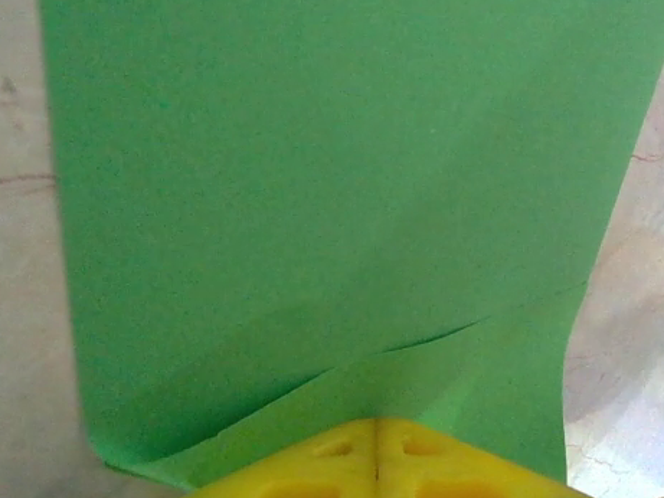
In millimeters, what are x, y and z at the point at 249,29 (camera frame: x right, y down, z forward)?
(-8, -21, 54)

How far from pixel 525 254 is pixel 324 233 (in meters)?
0.045

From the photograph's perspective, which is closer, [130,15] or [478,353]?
[130,15]

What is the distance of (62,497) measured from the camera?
2.52 inches

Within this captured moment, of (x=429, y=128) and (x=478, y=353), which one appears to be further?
(x=478, y=353)

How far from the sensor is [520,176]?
88 millimetres

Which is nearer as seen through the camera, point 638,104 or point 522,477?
point 522,477

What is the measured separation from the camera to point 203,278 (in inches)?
2.46

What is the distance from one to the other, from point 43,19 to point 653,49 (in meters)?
0.096

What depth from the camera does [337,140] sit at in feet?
0.214

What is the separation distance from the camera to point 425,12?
0.064 meters

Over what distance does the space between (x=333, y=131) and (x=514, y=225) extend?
1.68 inches

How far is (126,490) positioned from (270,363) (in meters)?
0.022

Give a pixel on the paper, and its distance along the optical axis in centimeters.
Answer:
(334,148), 6.5 centimeters

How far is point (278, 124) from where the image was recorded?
60 millimetres

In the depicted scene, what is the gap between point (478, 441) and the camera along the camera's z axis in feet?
0.375

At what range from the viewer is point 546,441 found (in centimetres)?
13.1

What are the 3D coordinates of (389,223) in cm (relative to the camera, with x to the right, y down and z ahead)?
(0.8, -0.3, 7.6)
